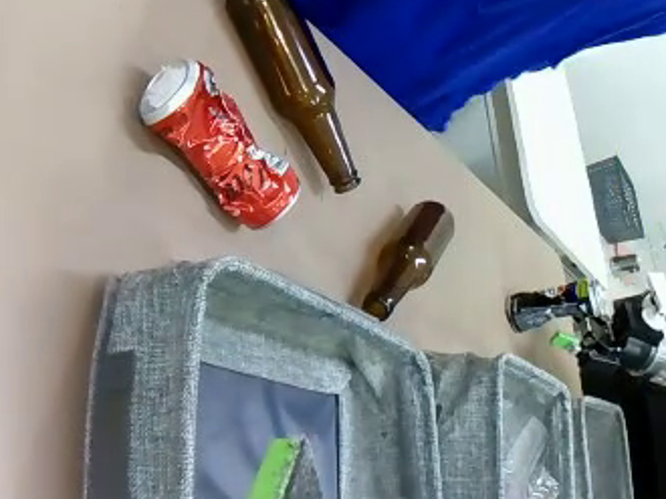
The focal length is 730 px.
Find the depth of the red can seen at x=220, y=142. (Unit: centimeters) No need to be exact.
47 cm
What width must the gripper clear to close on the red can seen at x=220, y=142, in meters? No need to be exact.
0.05 m
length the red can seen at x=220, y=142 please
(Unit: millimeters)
129 mm
